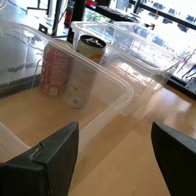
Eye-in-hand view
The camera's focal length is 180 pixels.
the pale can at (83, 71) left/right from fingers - 3.3 cm to the left
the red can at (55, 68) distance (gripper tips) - 28.6 cm
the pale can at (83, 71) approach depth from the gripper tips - 21.8 cm
